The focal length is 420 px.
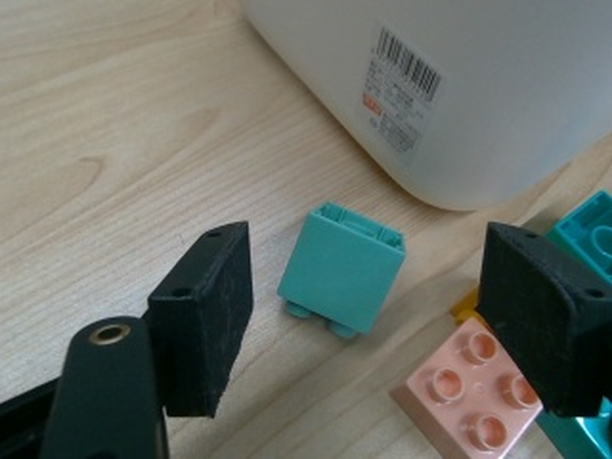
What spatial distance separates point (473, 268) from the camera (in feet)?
0.511

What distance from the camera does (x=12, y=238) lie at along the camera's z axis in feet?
0.474

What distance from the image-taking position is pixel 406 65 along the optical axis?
0.118 meters

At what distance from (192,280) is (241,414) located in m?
0.068

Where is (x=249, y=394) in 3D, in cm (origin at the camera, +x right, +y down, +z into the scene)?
(-1.7, 5.1, 12.8)

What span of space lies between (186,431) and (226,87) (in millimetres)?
138

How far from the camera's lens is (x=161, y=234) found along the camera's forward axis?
150 millimetres

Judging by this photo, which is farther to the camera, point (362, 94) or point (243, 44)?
point (243, 44)

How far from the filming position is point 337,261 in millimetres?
124

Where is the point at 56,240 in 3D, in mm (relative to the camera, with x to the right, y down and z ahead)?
(-85, 4, 146)

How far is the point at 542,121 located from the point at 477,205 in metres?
0.047

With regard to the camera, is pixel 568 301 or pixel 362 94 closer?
pixel 568 301

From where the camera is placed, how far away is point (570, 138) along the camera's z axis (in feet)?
0.405

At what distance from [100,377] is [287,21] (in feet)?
0.478

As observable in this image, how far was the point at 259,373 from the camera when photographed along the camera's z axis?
0.430ft

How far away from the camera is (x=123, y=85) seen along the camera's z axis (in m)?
0.181

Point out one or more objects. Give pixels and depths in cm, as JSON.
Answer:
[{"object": "white bin", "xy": [498, 87], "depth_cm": 10.2}, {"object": "pink brick", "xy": [465, 389], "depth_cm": 11.6}, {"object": "teal brick", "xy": [603, 238], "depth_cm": 14.6}]

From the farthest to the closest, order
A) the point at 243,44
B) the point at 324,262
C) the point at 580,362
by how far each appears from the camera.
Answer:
the point at 243,44
the point at 324,262
the point at 580,362
